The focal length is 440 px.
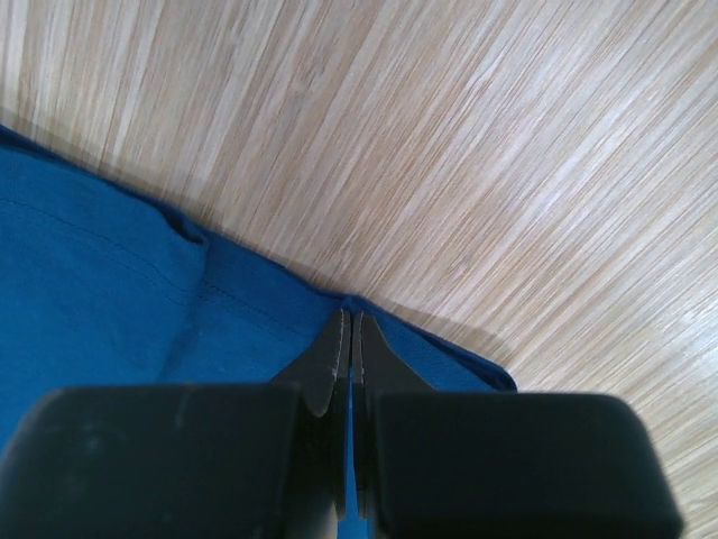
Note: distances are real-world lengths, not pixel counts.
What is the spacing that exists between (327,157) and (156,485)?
0.367ft

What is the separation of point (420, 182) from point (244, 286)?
0.07 m

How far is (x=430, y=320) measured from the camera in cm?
15.5

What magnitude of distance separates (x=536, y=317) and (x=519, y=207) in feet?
0.14

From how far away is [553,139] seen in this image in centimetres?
12.1

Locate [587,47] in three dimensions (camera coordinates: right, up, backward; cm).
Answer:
(5.7, 5.6, -11.0)

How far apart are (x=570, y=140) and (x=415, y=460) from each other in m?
0.12

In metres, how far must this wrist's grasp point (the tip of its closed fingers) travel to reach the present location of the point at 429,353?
0.03

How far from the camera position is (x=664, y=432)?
6.62 inches

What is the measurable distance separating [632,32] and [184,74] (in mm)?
118

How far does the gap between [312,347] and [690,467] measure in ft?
0.57

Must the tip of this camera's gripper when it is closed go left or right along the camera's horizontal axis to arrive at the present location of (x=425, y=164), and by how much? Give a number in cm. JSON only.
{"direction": "right", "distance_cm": 2.2}

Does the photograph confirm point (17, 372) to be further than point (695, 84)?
Yes

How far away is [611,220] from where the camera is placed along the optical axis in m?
0.13

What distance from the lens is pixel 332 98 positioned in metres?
0.12

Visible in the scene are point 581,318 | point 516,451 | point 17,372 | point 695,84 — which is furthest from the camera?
point 17,372

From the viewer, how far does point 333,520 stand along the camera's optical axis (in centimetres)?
8.5

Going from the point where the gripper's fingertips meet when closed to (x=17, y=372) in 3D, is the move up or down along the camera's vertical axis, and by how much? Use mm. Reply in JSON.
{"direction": "down", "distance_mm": 28}

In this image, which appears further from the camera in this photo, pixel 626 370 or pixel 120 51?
pixel 626 370

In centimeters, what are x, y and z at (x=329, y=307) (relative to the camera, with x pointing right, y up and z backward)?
(-1.1, -1.3, -15.5)

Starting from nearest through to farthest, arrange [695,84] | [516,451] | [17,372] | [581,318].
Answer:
1. [516,451]
2. [695,84]
3. [581,318]
4. [17,372]

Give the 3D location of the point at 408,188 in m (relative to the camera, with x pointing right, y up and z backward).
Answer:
(0.015, 0.024, -0.132)

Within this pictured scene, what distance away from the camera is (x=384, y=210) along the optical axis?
0.449 ft

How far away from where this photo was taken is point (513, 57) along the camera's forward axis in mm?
113

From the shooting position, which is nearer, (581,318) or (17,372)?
(581,318)

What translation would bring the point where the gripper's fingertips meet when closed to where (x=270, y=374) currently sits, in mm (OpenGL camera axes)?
(-33, -24, -26)

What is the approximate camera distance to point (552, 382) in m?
0.16
